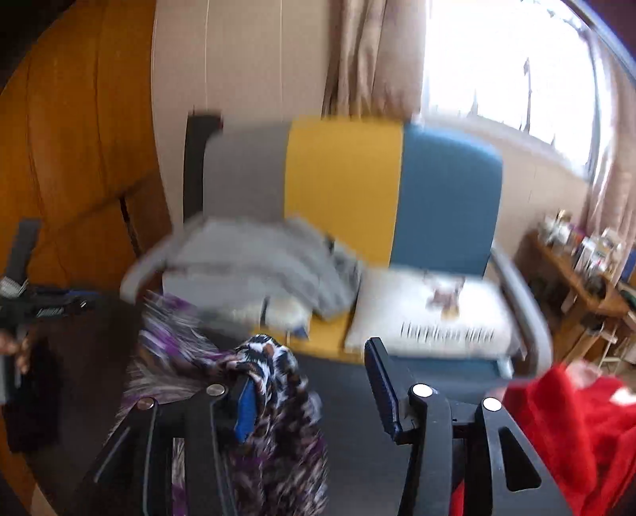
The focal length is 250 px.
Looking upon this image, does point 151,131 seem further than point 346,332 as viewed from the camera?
Yes

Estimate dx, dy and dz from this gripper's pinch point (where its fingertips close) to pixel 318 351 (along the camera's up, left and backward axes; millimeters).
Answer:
(-155, 2, -489)

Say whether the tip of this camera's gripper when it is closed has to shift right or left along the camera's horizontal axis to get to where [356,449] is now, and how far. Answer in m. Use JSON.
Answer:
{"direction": "right", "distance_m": 0.051}

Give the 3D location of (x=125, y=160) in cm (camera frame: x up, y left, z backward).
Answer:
(57.3, 93.8, -81.1)

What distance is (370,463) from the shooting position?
25.2 cm

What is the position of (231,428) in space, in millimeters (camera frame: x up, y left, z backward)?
(-50, 29, -67)

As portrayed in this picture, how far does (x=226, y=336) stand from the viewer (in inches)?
17.14

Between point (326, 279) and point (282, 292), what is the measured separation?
13.0 centimetres

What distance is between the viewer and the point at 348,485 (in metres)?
0.229

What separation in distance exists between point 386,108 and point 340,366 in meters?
0.814

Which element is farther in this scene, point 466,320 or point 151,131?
point 151,131

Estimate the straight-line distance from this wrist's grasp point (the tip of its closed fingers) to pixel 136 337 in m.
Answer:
0.494

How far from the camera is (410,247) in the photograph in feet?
2.508

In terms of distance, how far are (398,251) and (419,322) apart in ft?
0.944

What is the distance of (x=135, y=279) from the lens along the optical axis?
24.09 inches

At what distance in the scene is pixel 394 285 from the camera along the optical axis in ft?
2.216

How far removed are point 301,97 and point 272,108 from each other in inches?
5.58

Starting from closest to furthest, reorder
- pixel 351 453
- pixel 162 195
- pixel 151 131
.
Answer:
pixel 351 453
pixel 151 131
pixel 162 195

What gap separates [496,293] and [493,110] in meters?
0.786

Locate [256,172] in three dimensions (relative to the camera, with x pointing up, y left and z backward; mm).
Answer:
(385, 227, -822)

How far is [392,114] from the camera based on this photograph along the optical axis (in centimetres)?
68.3

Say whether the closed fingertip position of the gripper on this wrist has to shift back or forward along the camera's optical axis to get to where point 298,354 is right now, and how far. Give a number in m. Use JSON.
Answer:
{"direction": "forward", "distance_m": 0.278}

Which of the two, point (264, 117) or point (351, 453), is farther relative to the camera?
point (264, 117)

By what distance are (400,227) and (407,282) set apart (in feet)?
0.624

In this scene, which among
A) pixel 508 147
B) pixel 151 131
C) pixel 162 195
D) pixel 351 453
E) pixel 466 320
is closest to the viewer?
pixel 351 453

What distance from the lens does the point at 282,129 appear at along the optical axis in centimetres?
75.8

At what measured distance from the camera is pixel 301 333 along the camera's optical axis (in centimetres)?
63.6
